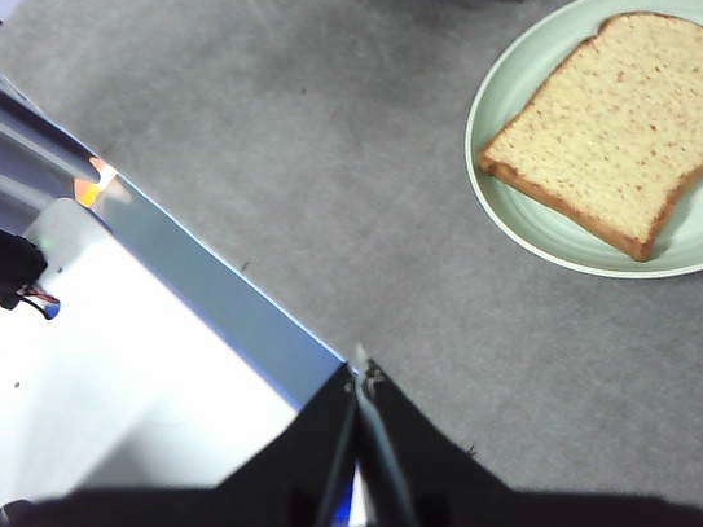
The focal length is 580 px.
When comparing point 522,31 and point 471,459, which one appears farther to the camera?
point 522,31

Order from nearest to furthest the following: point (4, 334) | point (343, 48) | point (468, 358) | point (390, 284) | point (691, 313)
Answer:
point (691, 313) < point (468, 358) < point (390, 284) < point (343, 48) < point (4, 334)

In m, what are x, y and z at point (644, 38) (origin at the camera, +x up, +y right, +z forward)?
(0.137, 0.178, 0.355)

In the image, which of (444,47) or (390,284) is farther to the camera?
(444,47)

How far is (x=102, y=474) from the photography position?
44.1cm

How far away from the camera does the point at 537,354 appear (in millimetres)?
341

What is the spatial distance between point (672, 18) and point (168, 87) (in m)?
0.418

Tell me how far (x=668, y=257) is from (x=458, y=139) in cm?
15.8

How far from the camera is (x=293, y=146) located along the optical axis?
46.9cm

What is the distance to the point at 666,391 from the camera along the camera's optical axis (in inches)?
12.10

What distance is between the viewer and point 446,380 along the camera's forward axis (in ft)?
1.172

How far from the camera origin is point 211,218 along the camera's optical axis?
1.568ft

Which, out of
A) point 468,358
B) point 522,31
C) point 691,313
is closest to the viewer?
point 691,313

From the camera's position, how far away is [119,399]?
0.457 metres

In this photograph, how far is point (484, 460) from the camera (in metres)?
0.333

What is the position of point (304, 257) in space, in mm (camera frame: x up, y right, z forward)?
(5, -34, 429)

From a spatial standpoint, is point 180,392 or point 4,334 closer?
point 180,392

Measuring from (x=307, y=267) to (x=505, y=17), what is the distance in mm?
234

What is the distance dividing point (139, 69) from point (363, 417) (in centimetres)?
56.3

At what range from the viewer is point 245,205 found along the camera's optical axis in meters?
0.468

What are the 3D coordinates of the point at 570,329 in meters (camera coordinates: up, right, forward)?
(-0.038, 0.127, 0.338)

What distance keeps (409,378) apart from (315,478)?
0.292 meters

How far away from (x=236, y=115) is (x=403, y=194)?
0.598 ft
